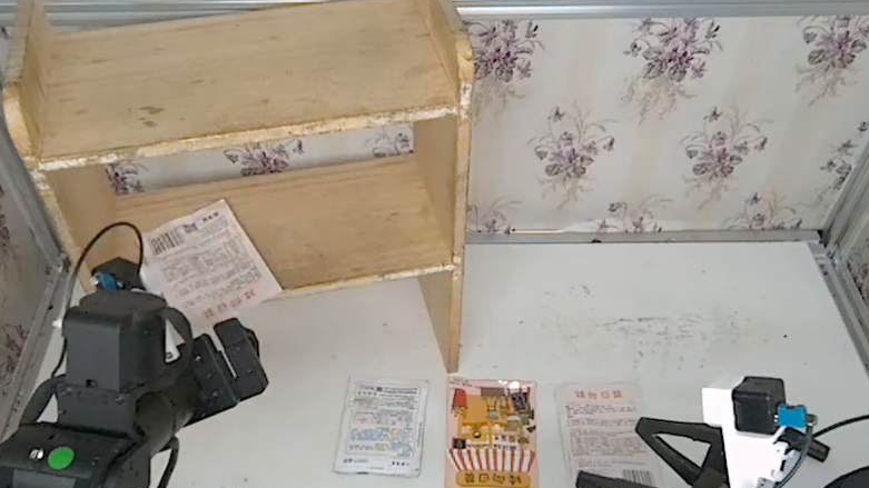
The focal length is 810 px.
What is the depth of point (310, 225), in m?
0.950
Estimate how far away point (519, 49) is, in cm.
105.1
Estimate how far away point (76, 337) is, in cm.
52.9
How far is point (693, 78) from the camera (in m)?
1.083
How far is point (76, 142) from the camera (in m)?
0.710
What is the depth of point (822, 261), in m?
1.243
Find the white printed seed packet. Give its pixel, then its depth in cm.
(384, 419), 102.2 cm
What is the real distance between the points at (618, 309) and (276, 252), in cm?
50.1
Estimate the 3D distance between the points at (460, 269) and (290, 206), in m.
0.220
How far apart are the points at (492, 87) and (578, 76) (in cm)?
11.5
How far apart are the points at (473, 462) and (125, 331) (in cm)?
54.6
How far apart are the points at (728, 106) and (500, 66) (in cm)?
32.5
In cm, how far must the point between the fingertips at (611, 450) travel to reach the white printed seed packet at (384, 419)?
43.3
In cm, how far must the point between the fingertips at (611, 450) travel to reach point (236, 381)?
30.8
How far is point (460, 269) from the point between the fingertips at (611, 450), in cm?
34.3
